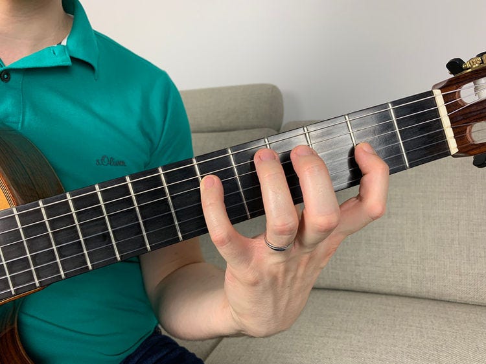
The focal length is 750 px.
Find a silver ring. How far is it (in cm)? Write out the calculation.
Location: (275, 247)
Edges: (263, 239), (289, 247)
Size in the image = sqrt((289 - 263)**2 + (247 - 239)**2) = 27 px
True size ~ 2.0 cm
Depth = focal length * true size / size in the image = 750 * 2.0 / 27 = 55.6 cm
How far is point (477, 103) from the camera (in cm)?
56.2
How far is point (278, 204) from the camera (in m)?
0.532
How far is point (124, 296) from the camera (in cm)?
69.8
